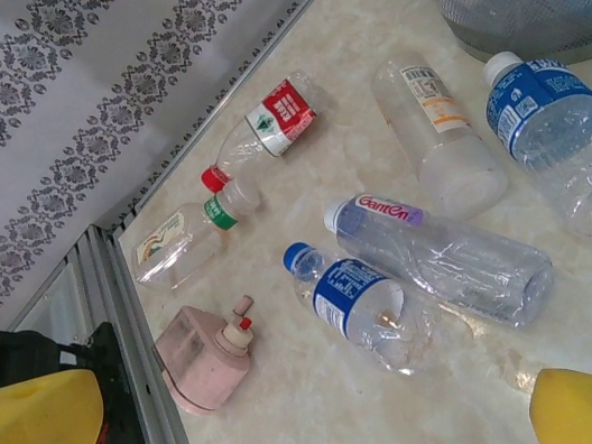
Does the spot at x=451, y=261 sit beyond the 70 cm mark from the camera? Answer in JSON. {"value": false}
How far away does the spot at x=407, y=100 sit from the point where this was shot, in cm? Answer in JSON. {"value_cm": 36.0}
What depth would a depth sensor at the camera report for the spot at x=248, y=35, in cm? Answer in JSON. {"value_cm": 69.9}
